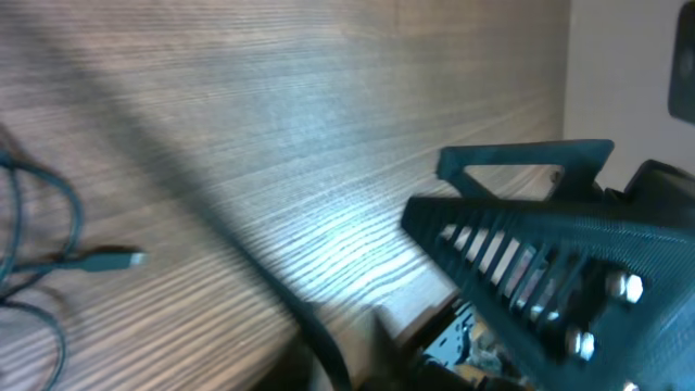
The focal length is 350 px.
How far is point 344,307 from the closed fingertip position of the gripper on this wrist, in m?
0.26

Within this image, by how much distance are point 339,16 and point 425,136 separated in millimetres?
159

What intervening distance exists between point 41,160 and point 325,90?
0.620ft

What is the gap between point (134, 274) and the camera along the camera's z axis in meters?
0.21

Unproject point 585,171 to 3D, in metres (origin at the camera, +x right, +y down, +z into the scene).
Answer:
(0.113, -0.012, 0.166)

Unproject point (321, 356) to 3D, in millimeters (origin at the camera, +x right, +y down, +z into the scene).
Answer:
(-25, 152, 333)

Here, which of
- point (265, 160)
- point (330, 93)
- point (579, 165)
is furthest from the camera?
point (330, 93)

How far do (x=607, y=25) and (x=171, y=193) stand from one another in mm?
710

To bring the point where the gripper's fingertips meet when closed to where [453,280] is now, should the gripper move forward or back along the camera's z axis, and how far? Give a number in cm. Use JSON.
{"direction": "forward", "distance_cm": 1.9}

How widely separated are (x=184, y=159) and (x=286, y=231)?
0.10 m

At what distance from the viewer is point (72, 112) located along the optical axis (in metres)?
0.18

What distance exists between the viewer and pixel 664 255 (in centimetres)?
8.3

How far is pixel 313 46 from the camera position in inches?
10.78

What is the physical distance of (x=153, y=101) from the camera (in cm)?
20.6

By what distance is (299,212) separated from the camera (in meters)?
0.29

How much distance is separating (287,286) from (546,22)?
0.57m

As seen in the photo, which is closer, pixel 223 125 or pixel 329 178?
pixel 223 125

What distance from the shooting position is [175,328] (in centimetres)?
23.7

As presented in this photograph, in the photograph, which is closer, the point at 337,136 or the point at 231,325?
the point at 231,325

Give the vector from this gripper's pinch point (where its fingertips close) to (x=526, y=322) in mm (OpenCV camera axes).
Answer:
(55, 4, 11)

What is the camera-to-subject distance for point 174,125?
0.710 ft

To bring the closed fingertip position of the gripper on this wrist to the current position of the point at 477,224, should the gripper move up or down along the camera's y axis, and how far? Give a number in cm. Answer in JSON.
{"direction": "up", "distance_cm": 2.5}

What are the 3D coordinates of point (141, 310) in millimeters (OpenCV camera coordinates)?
(-131, 72, 221)

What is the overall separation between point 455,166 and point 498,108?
1.184 feet

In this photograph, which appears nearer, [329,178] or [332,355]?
[329,178]

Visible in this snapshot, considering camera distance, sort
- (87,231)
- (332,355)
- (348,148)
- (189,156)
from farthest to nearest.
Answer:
(332,355) > (348,148) > (189,156) > (87,231)

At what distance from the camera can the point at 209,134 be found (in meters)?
0.23
